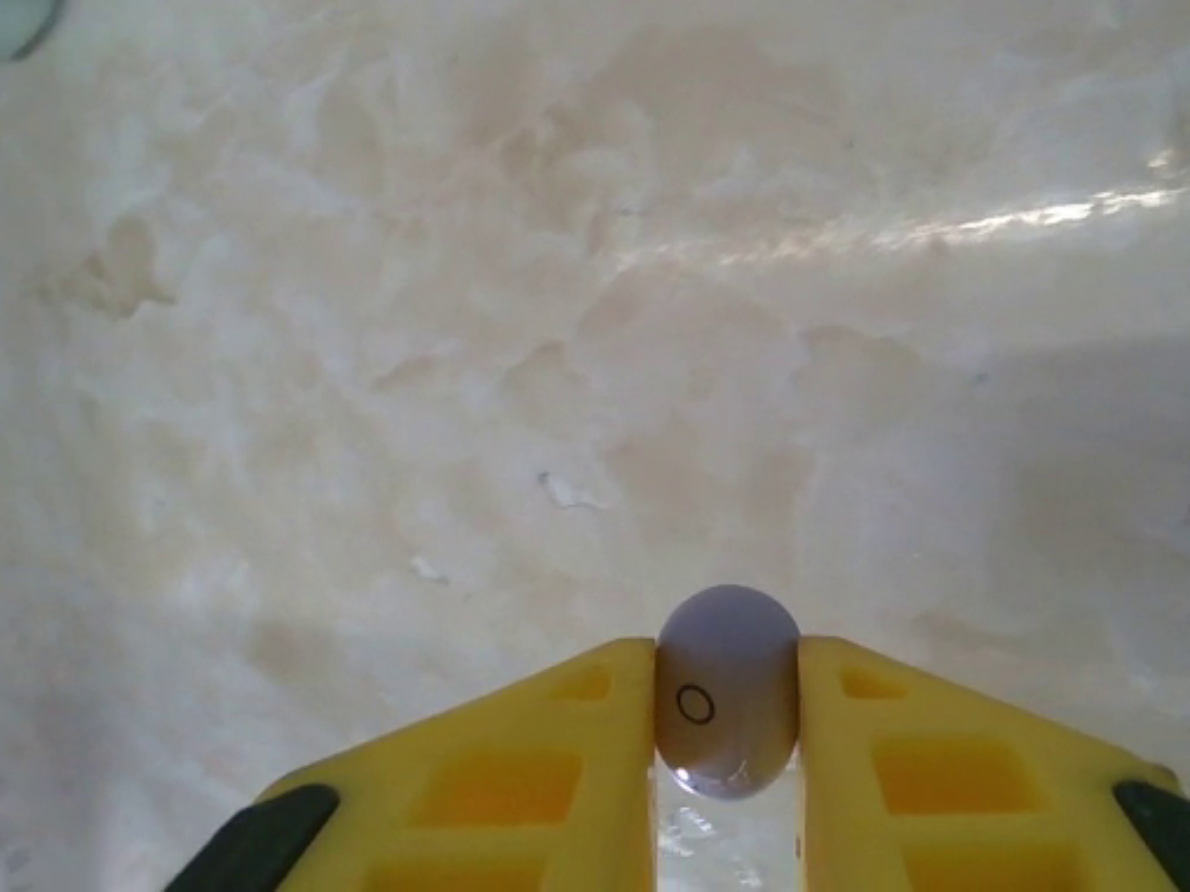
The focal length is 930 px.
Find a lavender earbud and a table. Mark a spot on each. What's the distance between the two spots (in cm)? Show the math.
Lavender earbud: at (726, 670), depth ≈ 8.5 cm
Table: at (954, 73), depth ≈ 13.1 cm
Gap across the image ≈ 7.6 cm
Depth gap = 13.1 − 8.5 = 4.6 cm
Distance = √(gap across the image² + depth gap²) = √(7.6² + 4.6²) = 8.9 cm
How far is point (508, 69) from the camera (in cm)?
17.2
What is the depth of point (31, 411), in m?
0.306
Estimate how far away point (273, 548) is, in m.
0.246
